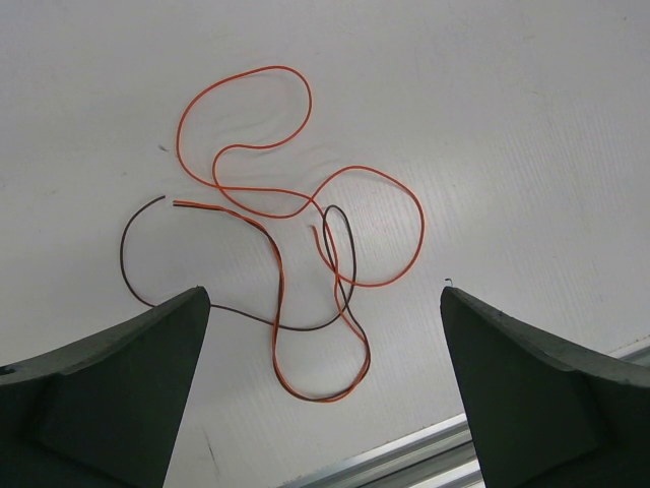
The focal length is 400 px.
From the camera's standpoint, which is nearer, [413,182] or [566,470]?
[566,470]

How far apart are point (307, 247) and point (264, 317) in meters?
0.062

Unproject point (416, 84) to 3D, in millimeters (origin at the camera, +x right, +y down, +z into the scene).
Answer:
(81, -132, 300)

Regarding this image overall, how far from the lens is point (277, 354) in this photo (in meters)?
0.304

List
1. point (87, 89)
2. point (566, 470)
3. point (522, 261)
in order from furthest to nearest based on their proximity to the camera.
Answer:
point (522, 261)
point (87, 89)
point (566, 470)

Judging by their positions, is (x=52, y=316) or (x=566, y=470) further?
(x=52, y=316)

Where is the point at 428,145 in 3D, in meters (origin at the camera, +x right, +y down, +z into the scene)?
(0.090, -0.086, 0.303)

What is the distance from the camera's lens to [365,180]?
302 mm

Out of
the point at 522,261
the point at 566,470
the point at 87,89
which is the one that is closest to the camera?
the point at 566,470

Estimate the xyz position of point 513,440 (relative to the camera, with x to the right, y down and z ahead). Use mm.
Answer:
(47, 43, 90)

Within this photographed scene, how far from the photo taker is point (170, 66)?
0.290 meters

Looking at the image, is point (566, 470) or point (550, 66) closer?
point (566, 470)

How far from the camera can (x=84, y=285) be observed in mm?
292

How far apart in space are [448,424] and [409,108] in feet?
0.834

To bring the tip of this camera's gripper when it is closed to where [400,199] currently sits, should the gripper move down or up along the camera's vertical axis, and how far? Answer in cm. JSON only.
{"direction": "up", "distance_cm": 6.1}

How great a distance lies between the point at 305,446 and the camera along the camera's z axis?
310mm

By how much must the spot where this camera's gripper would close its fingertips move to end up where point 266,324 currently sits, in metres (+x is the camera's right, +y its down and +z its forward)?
(-0.033, 0.035, 0.153)

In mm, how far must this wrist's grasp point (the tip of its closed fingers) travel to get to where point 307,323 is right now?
159

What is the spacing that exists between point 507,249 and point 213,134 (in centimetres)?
24.6

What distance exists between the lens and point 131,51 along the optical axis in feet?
0.944

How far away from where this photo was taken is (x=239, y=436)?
306 millimetres

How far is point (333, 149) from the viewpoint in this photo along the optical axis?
299 millimetres

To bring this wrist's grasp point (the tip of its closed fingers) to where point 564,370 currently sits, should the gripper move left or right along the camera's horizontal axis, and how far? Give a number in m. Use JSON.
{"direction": "right", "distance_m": 0.048}

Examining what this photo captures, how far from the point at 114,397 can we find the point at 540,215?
32.8 centimetres

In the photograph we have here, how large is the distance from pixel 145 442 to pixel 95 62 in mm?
289

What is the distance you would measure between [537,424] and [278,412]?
0.254m

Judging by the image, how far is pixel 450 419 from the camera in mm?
318
